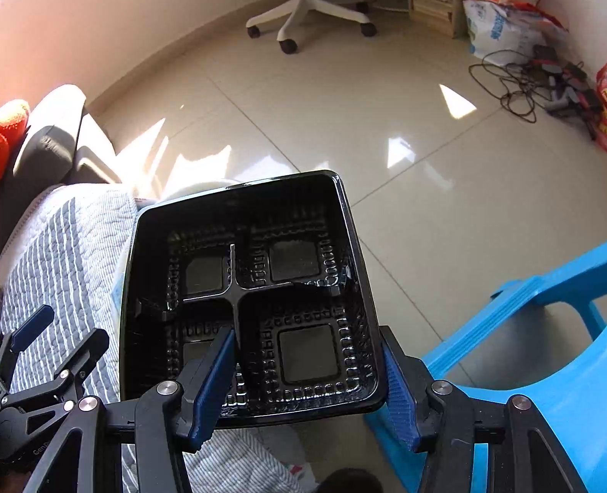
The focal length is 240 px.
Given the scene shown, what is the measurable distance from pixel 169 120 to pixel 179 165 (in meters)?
0.28

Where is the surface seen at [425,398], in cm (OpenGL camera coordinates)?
(3.7, -4.5, -6.2)

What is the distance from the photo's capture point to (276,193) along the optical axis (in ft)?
0.42

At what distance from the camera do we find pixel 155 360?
0.343 feet

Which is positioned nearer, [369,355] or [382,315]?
[369,355]

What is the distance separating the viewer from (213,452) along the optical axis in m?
0.16

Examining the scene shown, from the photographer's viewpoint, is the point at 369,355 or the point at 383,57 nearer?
the point at 369,355

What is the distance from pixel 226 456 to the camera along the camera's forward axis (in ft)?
0.53

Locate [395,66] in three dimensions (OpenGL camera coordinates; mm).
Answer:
(308, 611, -680)

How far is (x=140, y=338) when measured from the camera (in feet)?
0.33

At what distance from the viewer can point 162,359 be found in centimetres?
10.8

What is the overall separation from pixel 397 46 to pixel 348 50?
0.681 feet

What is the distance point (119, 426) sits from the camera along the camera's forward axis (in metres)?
0.05

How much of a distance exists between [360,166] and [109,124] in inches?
46.52

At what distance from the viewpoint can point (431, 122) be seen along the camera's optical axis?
21.74 inches

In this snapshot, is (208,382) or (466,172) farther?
(466,172)

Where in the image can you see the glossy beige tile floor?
(343, 111)

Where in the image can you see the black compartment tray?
(247, 288)

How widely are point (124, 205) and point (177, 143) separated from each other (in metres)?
0.45
